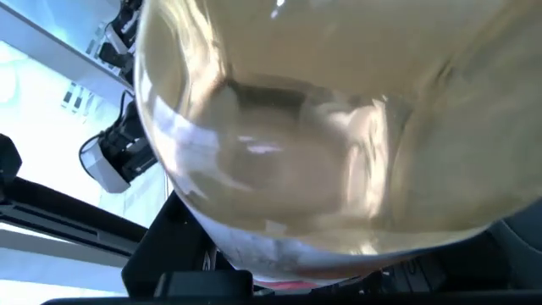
1. Say the depth of the spot at (x=84, y=230). I need it in centimetres.
approx. 32.3 cm
2. Say the depth of the spot at (x=36, y=191). I need it in centimetres.
approx. 29.3 cm
3. Say the depth of the spot at (x=75, y=220). I need it in centimetres.
approx. 31.5 cm
4. Say the depth of the spot at (x=533, y=259). I need it in centimetres.
approx. 80.6 cm
5. Say the depth of the spot at (x=44, y=212). I need it in centimetres.
approx. 29.3 cm
6. Say the depth of the spot at (x=48, y=221). I need it in centimetres.
approx. 29.9 cm
7. Estimate, in the real 3D scene, the distance from the spot at (x=84, y=230) to the spot at (x=48, y=221). I need it in centimetres.
approx. 3.7 cm
